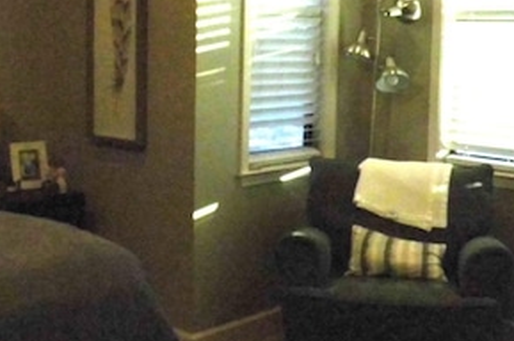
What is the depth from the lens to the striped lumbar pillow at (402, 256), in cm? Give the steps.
Edge pixels: (350, 248), (444, 256)
Physical size across the line of sight ≈ 39.2 cm
Size in pixels = √((444 − 350)² + (256 − 248)²) = 94 px
Focal length ≈ 880 px
Depth = focal length × physical size / size in pixels = 880 × 39.2 / 94 = 367.0 cm
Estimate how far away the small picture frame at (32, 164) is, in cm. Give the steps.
Edge pixels: (29, 141), (29, 188)
Physical size across the line of sight ≈ 22.9 cm
Size in pixels = 188 − 141 = 47 px
Depth = focal length × physical size / size in pixels = 880 × 22.9 / 47 = 428.8 cm
